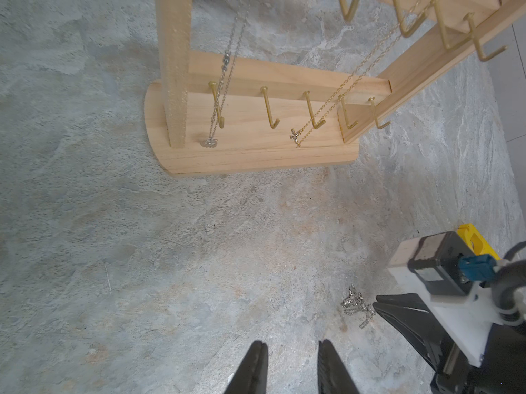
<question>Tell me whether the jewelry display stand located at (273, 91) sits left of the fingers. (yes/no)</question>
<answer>Yes</answer>
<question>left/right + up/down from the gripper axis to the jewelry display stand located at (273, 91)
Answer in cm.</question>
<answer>To center the jewelry display stand located at (273, 91) on the tool axis, the gripper moves 1.6 centimetres left and 8.9 centimetres up.</answer>
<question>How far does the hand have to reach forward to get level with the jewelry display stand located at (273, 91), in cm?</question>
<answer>Ignoring sideways offset, the jewelry display stand located at (273, 91) is ahead of the fingertips along the tool axis by 14.8 centimetres.</answer>
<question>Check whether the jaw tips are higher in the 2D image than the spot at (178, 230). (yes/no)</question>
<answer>No.</answer>
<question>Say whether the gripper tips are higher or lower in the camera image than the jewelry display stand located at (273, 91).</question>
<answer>The gripper tips are lower in the camera image.</answer>
